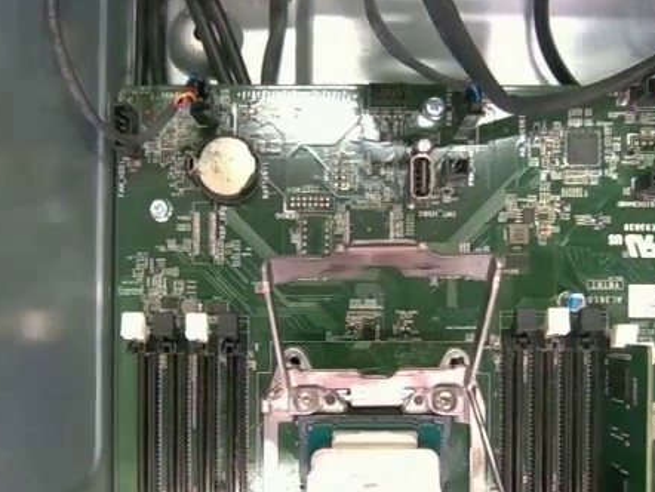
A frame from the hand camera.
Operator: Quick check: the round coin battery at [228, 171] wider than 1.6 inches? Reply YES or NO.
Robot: NO
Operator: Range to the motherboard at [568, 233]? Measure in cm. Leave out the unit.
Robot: 20.4
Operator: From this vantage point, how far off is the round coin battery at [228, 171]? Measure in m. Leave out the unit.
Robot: 0.199
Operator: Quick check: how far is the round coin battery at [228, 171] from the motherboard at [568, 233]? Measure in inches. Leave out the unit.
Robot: 4.7
